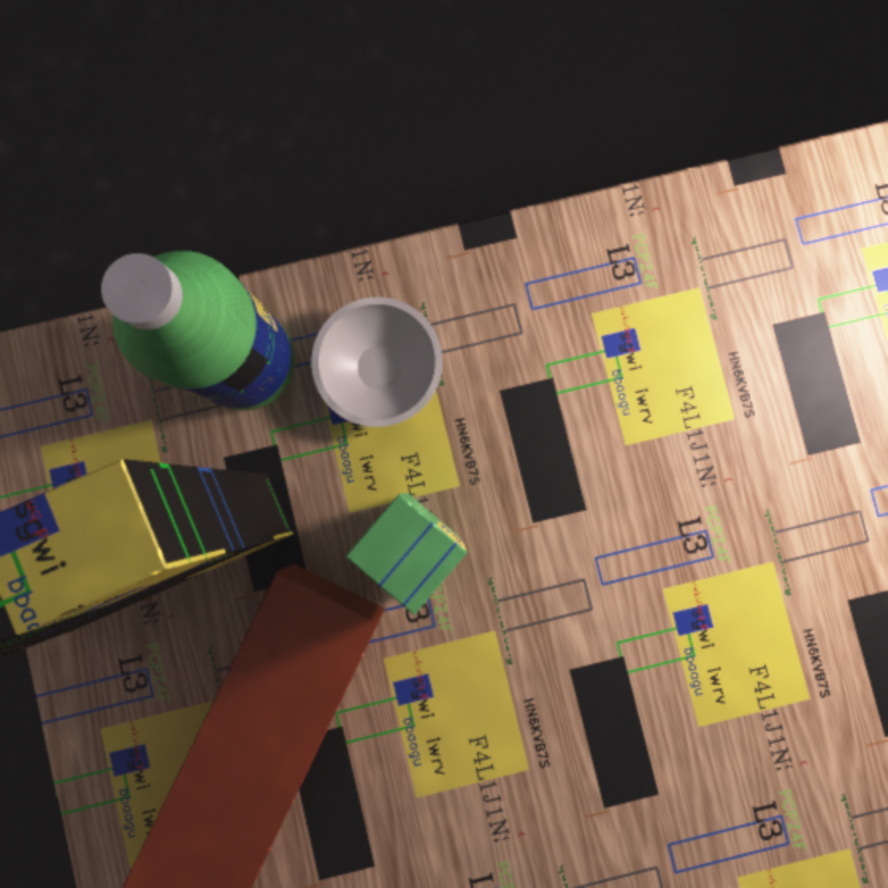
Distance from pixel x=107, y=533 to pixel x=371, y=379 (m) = 0.25m
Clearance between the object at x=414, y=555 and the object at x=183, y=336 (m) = 0.11m
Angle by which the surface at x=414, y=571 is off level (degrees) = 0°
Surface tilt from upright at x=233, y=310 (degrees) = 30°
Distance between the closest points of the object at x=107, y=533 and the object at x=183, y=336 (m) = 0.04m
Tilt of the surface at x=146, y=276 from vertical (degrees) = 90°
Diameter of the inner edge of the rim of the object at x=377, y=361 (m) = 0.07m
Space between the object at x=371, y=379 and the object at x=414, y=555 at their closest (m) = 0.04m
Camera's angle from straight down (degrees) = 4°
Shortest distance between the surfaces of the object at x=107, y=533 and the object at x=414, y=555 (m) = 0.05m
